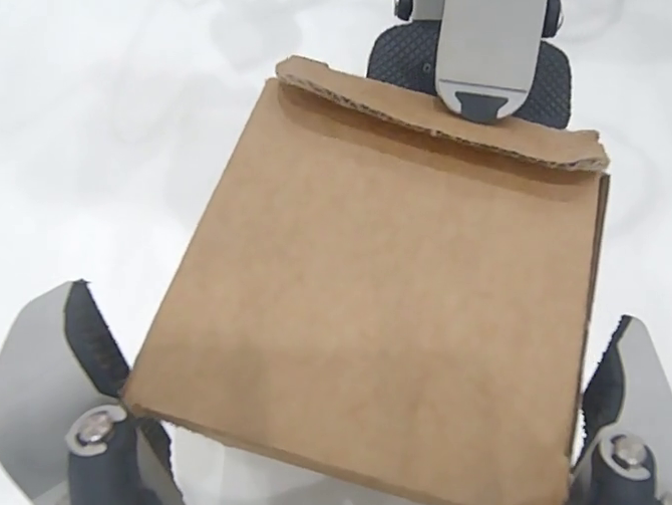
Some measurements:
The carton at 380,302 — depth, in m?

About 0.092 m

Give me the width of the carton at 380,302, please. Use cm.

About 8.2 cm

